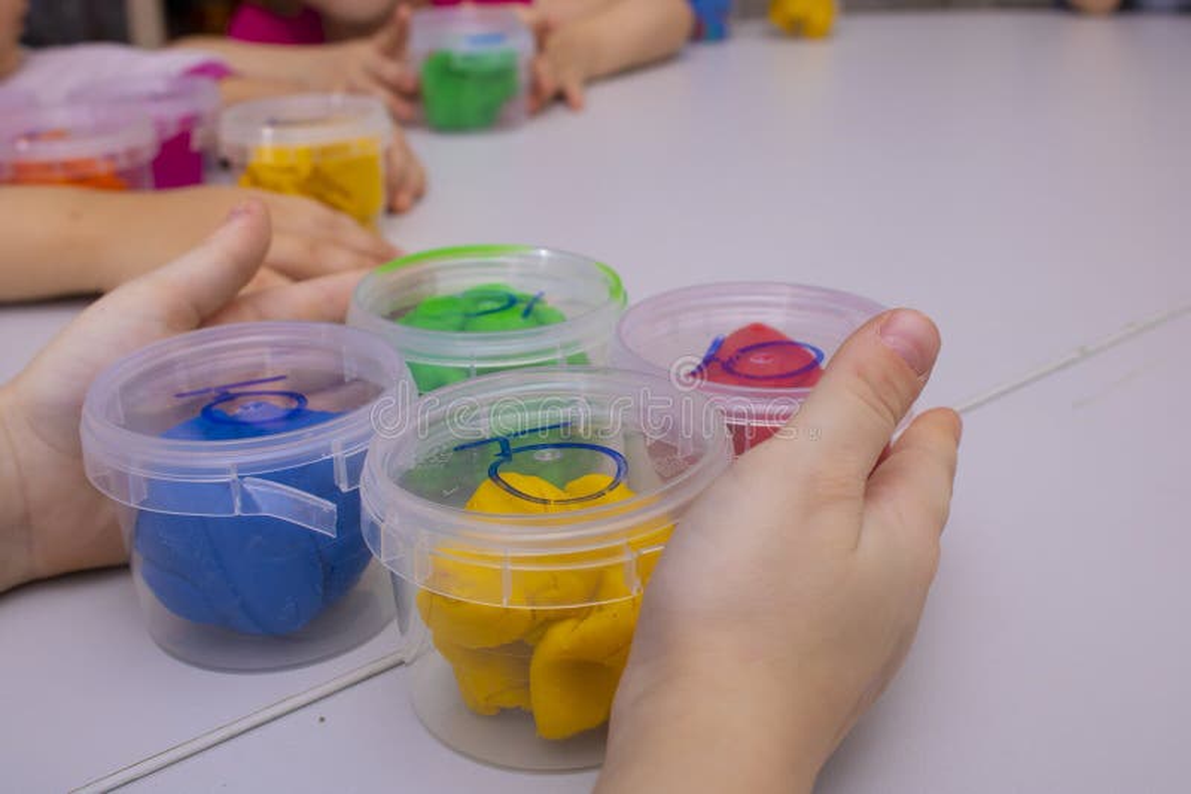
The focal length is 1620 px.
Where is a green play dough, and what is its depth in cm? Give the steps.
Pixel: (477, 321)
Edge pixels: (408, 362), (551, 306)
Size in the image = sqrt((551 - 408)**2 + (362 - 306)**2) = 154 px
Physical size ~ 4.1 cm
Depth = focal length * physical size / size in the image = 1620 * 4.1 / 154 = 43.1 cm
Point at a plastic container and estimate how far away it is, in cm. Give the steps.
Pixel: (532, 547)
Edge pixels: (463, 753), (594, 368)
Size in the image = sqrt((594 - 463)**2 + (753 - 368)**2) = 407 px
Physical size ~ 8.2 cm
Depth = focal length * physical size / size in the image = 1620 * 8.2 / 407 = 32.6 cm
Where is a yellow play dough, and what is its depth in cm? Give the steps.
Pixel: (539, 620)
Edge pixels: (539, 733), (545, 480)
Size in the image = sqrt((545 - 539)**2 + (733 - 480)**2) = 253 px
Physical size ~ 5.0 cm
Depth = focal length * physical size / size in the image = 1620 * 5.0 / 253 = 32.0 cm
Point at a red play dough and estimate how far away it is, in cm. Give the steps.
Pixel: (760, 370)
Edge pixels: (733, 444), (783, 334)
Size in the image = sqrt((783 - 733)**2 + (444 - 334)**2) = 121 px
Physical size ~ 3.0 cm
Depth = focal length * physical size / size in the image = 1620 * 3.0 / 121 = 40.2 cm
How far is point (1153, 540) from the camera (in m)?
0.378
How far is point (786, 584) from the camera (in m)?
0.303
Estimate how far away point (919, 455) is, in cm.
34.3
